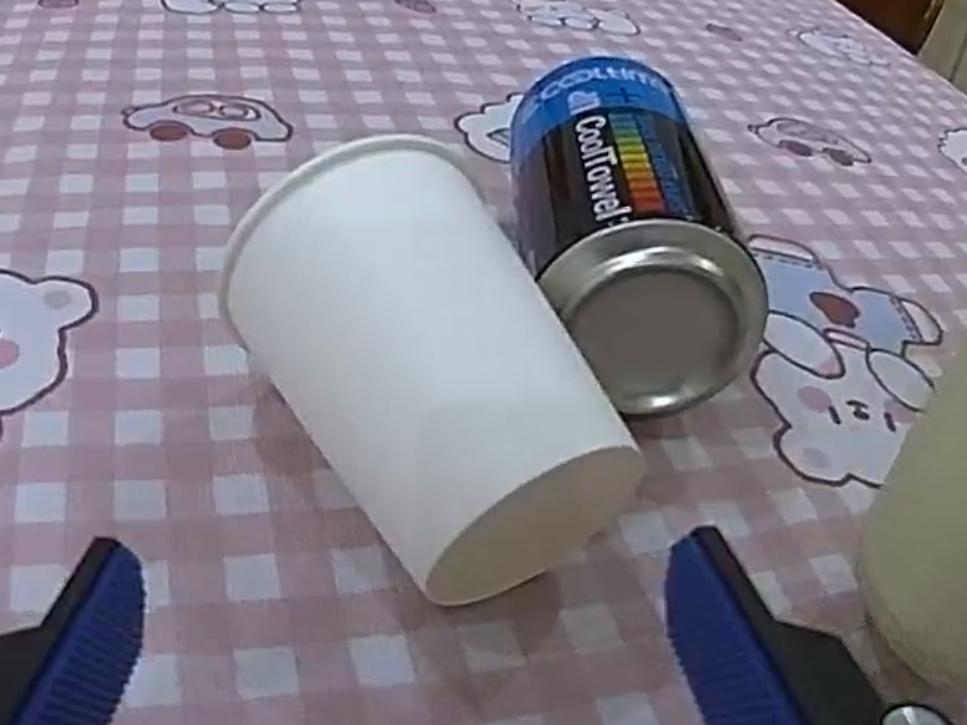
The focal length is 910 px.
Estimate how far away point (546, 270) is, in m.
0.224
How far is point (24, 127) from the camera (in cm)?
33.8
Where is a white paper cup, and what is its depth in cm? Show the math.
Pixel: (380, 294)
Opposite edges: (310, 436), (543, 297)
Apparent span = sqrt((543 - 310)^2 + (436 - 297)^2) = 271 px
Real span: about 5.8 cm
Depth = focal length * real span / apparent span = 910 * 5.8 / 271 = 19.5 cm
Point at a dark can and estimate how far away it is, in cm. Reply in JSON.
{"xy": [634, 248], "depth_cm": 21.4}
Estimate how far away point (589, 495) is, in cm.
18.1
